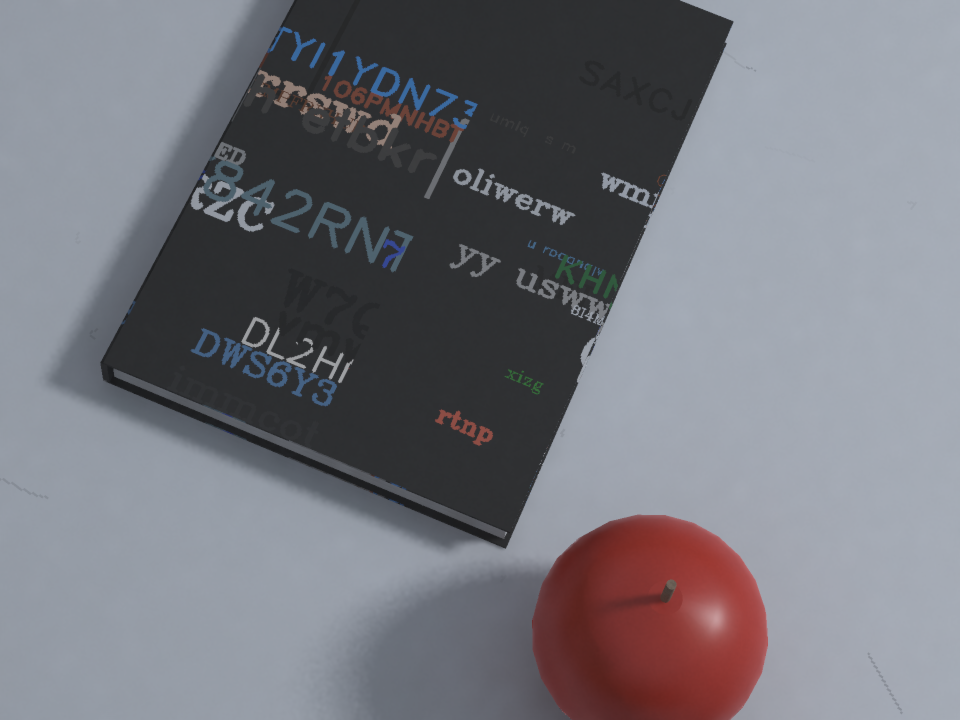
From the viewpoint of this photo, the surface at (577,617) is 0.592 meters away.
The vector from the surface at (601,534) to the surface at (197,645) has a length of 0.112 meters.
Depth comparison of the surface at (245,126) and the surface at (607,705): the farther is the surface at (245,126).
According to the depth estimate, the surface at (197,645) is 0.632 meters from the camera.
